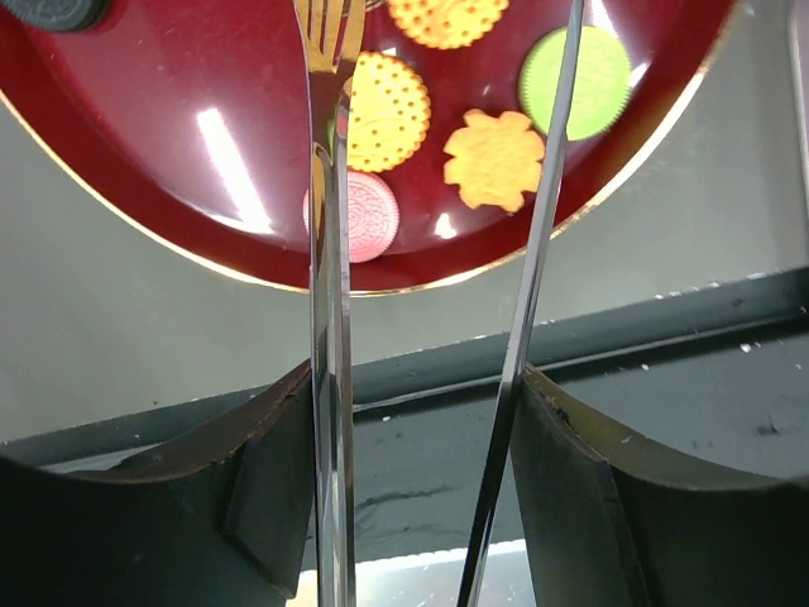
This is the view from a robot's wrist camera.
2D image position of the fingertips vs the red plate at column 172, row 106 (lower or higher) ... lower
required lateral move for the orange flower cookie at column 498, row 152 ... right
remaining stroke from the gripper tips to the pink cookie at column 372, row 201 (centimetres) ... 10
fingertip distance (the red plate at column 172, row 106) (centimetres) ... 17
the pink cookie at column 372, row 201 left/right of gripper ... left
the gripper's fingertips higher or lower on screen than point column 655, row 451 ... higher
